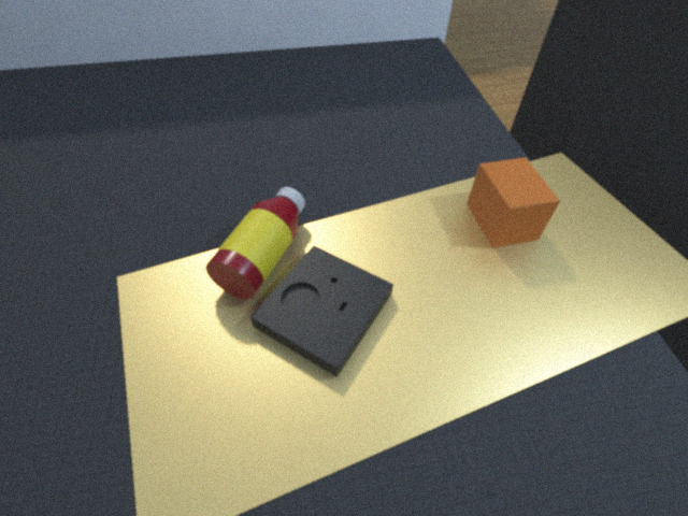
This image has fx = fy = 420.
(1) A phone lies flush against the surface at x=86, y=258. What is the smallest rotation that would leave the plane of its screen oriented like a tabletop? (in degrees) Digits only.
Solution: 0
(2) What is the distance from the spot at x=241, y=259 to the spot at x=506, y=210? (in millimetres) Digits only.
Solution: 246
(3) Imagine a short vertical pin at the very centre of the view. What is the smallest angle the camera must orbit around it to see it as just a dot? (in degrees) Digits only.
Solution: 39
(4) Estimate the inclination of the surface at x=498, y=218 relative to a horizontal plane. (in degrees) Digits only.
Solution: 90
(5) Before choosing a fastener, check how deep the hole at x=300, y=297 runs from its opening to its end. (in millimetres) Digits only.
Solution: 5
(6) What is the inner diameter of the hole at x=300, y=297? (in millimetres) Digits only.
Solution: 34
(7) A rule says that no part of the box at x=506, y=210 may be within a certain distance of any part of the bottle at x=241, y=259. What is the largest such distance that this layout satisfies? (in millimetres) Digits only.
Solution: 180
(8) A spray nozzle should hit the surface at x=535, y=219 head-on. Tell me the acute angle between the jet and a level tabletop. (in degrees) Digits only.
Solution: 0
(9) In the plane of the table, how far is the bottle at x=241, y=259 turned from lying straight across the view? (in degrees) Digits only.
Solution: 66
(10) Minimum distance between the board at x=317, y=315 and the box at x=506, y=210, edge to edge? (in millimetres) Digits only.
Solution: 122
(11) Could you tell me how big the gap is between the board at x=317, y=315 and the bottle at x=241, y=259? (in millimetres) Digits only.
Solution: 10
